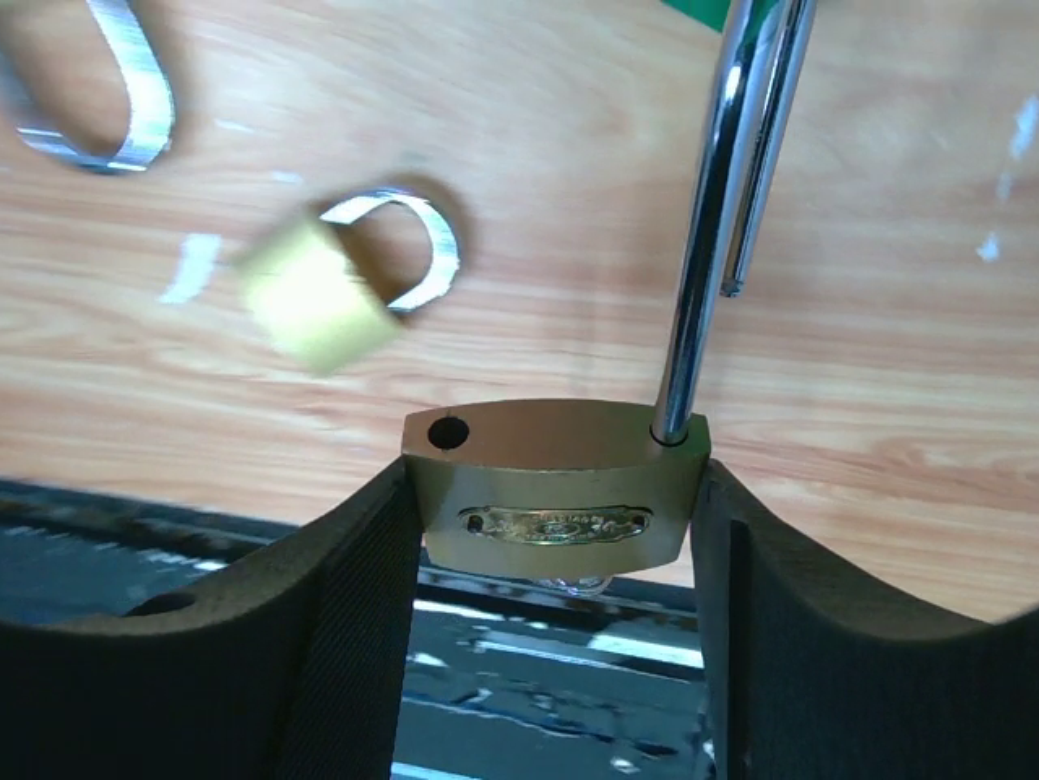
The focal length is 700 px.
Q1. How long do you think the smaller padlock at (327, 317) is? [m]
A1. 0.068 meters.

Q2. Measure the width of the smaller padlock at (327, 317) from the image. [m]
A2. 0.045 meters.

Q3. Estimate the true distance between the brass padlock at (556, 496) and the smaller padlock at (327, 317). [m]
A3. 0.129 meters.

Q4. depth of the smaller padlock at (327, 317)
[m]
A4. 0.222 meters.

